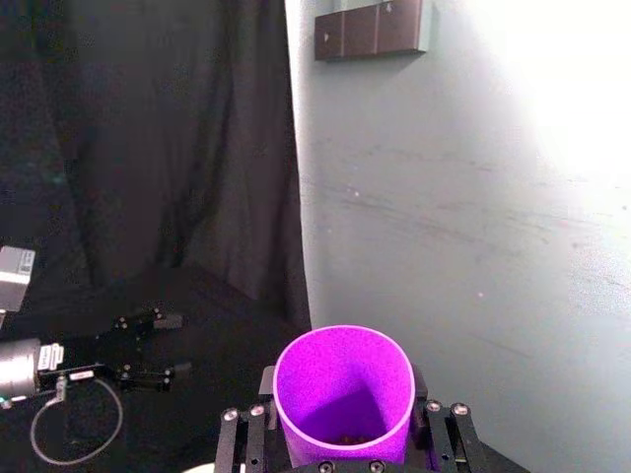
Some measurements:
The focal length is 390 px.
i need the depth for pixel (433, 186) Close to 75.7 centimetres.
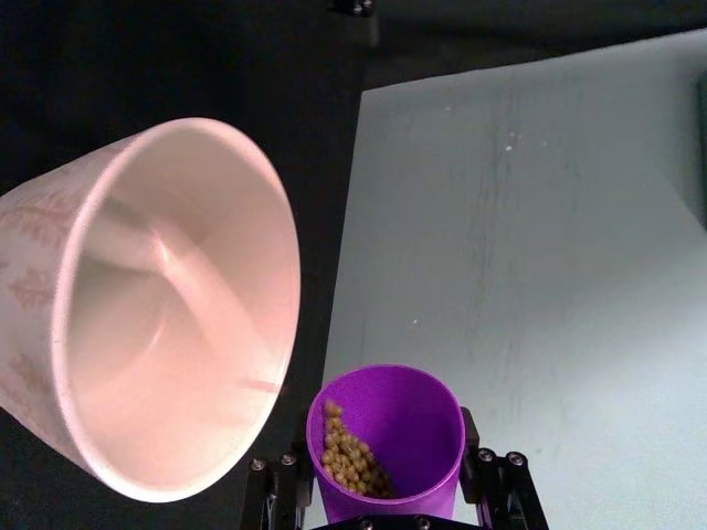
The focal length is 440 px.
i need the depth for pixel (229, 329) Close to 21.9 centimetres.
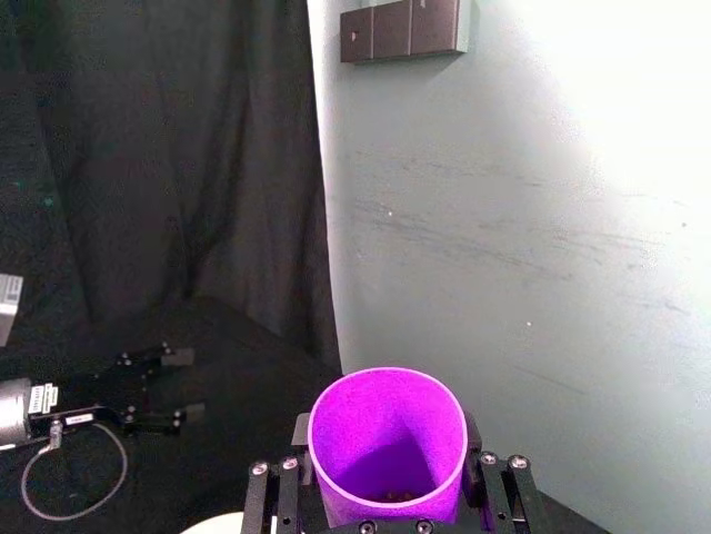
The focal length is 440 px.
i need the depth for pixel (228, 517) Close to 34.4 centimetres.
